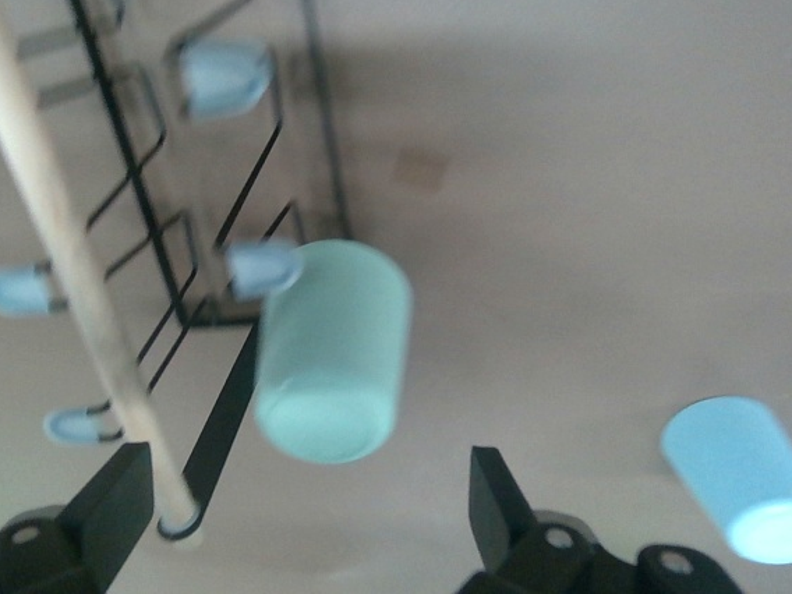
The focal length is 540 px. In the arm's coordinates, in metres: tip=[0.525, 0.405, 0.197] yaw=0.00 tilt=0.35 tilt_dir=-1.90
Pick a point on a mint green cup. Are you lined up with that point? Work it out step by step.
Mint green cup: at (332, 350)
Spot straight below the gripper: (345, 323)
Gap right in the image: about -0.004 m
Gap up in the image: about -0.006 m
Image right, in the arm's axes = (cos(yaw), sin(yaw)) = (cos(0.00), sin(0.00)) = (1.000, 0.000)
Image up, in the arm's axes = (-sin(yaw), cos(yaw)) = (0.000, 1.000)
Move = gap right * image right + gap up * image up = -0.004 * (1.000, 0.000) + (-0.006) * (0.000, 1.000) = (-0.004, -0.006) m
Goal = tip + move = (0.525, 0.405) + (-0.004, -0.006) = (0.521, 0.399) m
Length of the move = sqrt((-0.004)^2 + (-0.006)^2) = 0.007 m
Lined up (within 0.02 m)? 0.007 < 0.02, so yes
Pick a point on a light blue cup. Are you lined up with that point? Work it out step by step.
Light blue cup: at (736, 476)
Spot straight below the gripper: (345, 323)
Gap right in the image: about 0.237 m
Gap up in the image: about -0.145 m
Image right, in the arm's axes = (cos(yaw), sin(yaw)) = (cos(0.00), sin(0.00)) = (1.000, 0.000)
Image up, in the arm's axes = (-sin(yaw), cos(yaw)) = (0.000, 1.000)
Move = gap right * image right + gap up * image up = 0.237 * (1.000, 0.000) + (-0.145) * (0.000, 1.000) = (0.237, -0.145) m
Goal = tip + move = (0.525, 0.405) + (0.237, -0.145) = (0.762, 0.260) m
Length of the move = sqrt(0.237^2 + (-0.145)^2) = 0.278 m
Lined up (within 0.02 m)? 0.278 >= 0.02, so no
